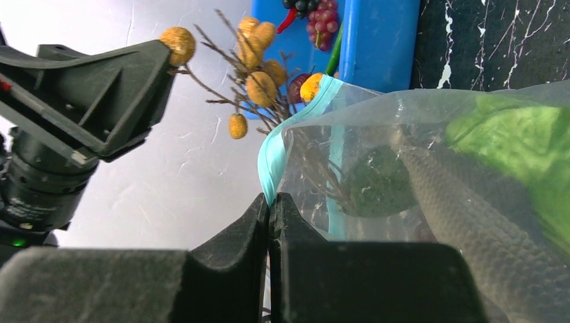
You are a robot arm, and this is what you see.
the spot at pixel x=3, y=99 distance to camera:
20.2 centimetres
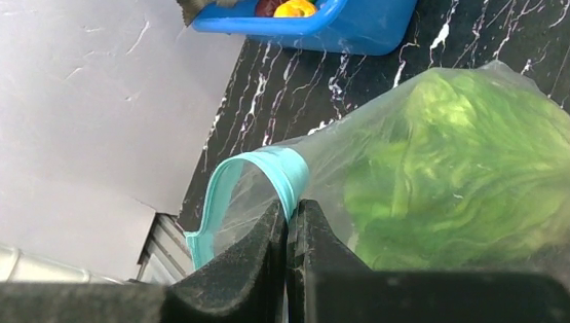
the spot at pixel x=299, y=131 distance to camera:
56.7 centimetres
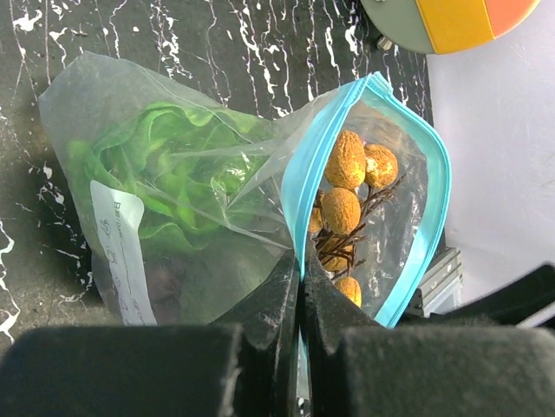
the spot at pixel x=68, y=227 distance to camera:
31.2 centimetres
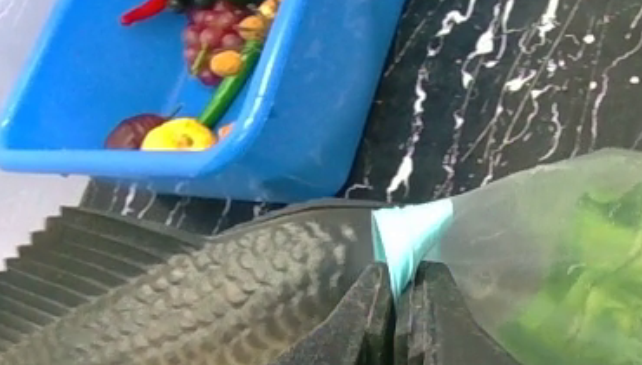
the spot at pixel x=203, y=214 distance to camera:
64.6 centimetres
